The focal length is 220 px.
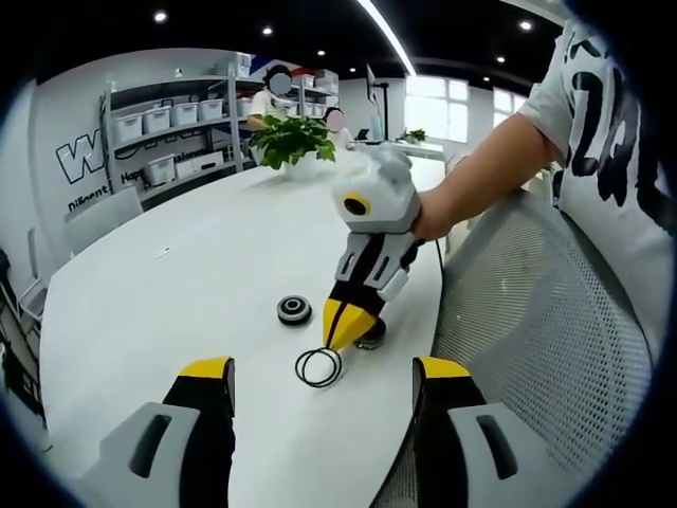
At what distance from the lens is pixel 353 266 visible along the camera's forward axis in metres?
0.230

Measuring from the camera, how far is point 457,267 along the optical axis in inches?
13.70

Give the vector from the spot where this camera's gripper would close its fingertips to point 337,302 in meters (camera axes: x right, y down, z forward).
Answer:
(0.001, -0.016, 0.099)

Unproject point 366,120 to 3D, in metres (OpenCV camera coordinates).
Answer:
(0.763, -3.165, 4.409)

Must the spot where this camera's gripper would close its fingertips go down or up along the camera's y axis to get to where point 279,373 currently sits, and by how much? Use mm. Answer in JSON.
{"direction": "down", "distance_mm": 64}

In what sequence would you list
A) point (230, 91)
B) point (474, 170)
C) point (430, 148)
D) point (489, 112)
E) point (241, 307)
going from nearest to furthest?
point (474, 170) → point (241, 307) → point (230, 91) → point (430, 148) → point (489, 112)

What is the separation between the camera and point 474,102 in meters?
3.379

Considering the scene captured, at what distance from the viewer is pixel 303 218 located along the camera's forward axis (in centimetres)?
55.6

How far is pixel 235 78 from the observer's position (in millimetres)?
1748

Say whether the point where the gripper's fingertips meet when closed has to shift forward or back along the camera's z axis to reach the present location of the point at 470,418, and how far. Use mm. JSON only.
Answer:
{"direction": "back", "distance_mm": 67}

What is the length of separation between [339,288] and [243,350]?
0.451 ft

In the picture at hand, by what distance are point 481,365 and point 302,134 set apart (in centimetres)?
89.4

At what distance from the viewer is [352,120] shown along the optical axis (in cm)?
454.0

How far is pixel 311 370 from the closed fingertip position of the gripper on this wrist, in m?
0.120

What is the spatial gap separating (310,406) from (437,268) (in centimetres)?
30.0

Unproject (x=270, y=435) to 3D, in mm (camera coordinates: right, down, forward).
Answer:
(-58, 163, 152)

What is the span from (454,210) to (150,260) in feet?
2.020

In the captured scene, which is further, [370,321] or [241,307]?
[241,307]

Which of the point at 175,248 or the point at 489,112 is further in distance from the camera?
the point at 489,112

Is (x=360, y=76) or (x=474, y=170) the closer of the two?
(x=474, y=170)

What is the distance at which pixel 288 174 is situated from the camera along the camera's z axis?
3.050 ft

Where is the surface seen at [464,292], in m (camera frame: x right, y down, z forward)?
(0.201, 0.053, 0.297)

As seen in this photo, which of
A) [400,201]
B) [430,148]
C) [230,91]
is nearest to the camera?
[400,201]

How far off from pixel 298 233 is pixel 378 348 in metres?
0.320

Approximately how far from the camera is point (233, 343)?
0.243 metres

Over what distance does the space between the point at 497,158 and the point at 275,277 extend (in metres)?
0.374

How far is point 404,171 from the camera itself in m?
0.185
